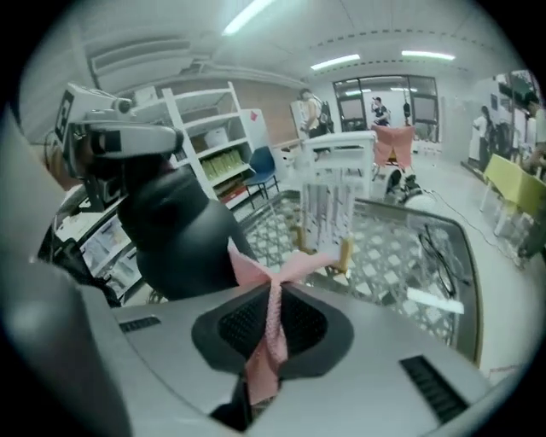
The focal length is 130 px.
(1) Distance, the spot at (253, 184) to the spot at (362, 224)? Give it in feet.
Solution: 5.1 ft
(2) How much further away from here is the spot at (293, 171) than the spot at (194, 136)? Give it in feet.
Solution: 4.2 ft
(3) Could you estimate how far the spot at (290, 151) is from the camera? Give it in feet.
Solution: 8.4 ft
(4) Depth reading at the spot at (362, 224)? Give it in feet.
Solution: 0.9 ft
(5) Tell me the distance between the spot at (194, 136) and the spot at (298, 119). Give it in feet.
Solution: 10.5 ft
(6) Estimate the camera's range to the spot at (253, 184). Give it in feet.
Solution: 5.5 ft
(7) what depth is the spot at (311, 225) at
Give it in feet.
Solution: 0.7 ft
